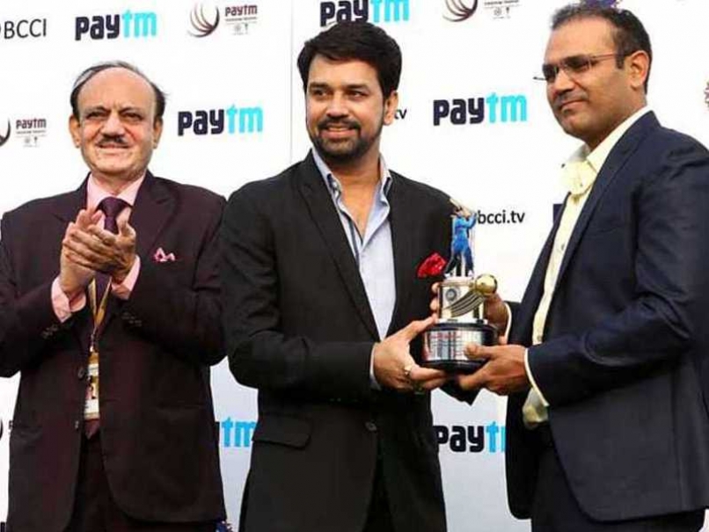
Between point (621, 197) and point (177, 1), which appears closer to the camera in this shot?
point (621, 197)

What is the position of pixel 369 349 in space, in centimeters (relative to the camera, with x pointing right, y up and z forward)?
(4, -20, 291)

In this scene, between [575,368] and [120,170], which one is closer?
[575,368]

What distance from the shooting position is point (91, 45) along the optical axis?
505 centimetres

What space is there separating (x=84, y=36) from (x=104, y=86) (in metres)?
1.63

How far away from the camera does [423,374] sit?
2.85m

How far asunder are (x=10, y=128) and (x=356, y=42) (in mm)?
2397

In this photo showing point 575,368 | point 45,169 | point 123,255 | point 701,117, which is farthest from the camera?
point 45,169

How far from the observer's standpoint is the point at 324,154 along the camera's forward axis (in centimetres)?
316

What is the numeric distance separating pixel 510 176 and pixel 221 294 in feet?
5.23

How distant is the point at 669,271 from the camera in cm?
263

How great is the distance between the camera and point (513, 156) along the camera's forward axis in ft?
14.7

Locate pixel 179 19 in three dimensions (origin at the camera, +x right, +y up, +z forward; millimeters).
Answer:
(-694, 980, 4941)

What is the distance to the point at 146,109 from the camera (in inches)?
140

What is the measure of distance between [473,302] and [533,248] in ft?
5.02

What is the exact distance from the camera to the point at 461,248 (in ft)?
9.88

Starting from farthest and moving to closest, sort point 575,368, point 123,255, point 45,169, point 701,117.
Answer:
point 45,169, point 701,117, point 123,255, point 575,368

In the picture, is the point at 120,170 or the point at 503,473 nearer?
the point at 120,170

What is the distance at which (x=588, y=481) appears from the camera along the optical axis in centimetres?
270

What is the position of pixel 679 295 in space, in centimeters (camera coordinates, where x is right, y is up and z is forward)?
(69, -6, 262)

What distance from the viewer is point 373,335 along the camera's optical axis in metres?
3.01

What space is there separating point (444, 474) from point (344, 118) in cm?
180

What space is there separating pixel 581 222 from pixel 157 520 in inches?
54.0
